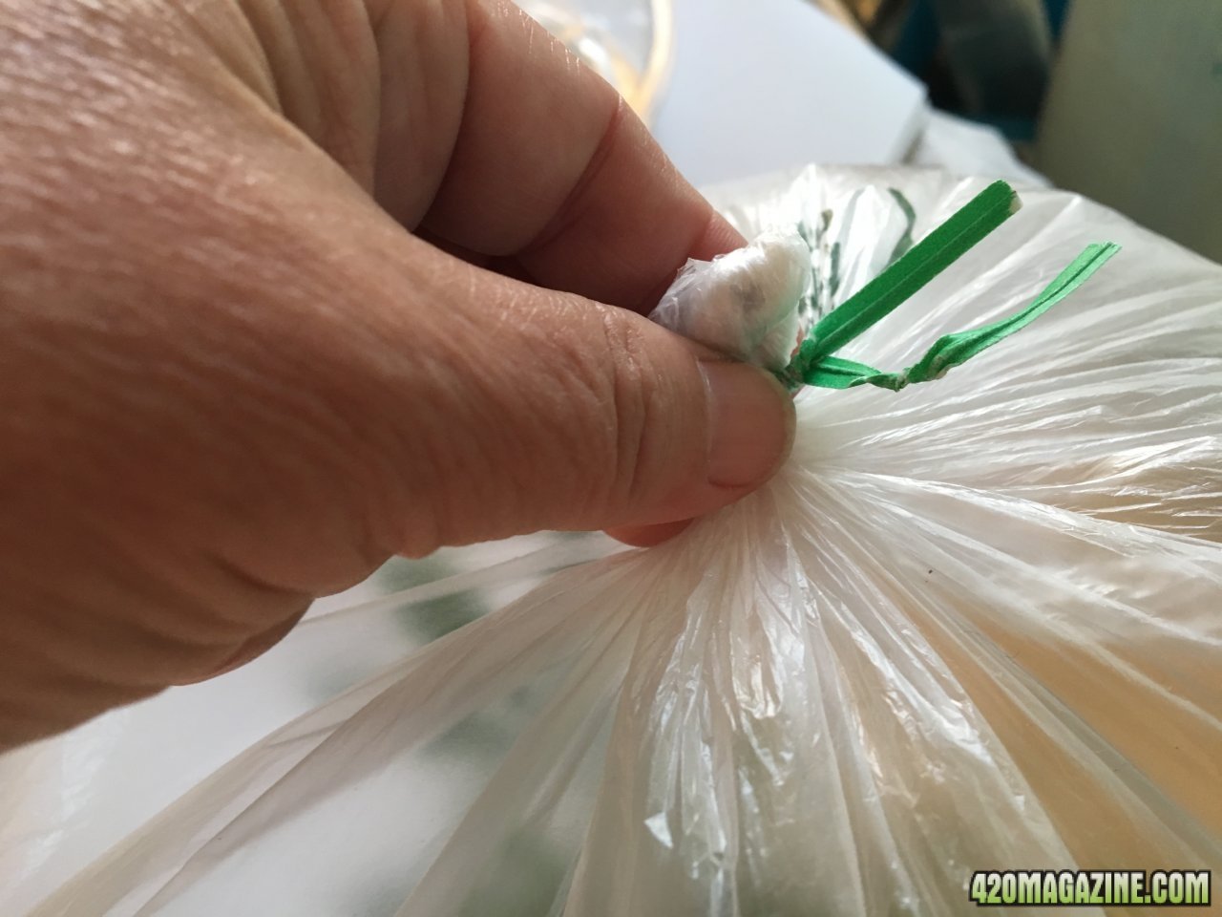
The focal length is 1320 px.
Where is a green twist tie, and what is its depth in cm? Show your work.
Position in the image: (912, 282)
Edge pixels: (782, 379), (1112, 243)
Size in pixels = √((1112 - 782)² + (379 - 243)²) = 357 px
Real size ≈ 4.0 cm
Distance from the camera = focal length · real size / size in pixels = 1320 · 4.0 / 357 = 14.8 cm
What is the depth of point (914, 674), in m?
0.138
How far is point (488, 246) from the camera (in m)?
0.185
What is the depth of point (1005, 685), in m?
0.137
